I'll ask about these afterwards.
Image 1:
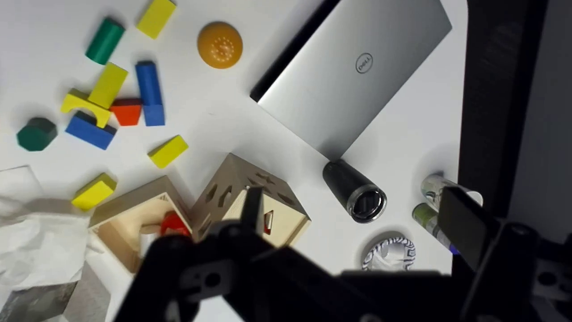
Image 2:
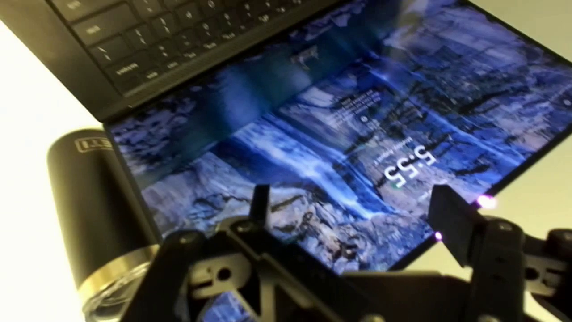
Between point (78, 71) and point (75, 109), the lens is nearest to point (78, 71).
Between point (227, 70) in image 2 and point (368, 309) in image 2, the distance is 266 mm.
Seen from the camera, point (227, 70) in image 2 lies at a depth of 300 mm.
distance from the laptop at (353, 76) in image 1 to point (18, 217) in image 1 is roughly 602 mm
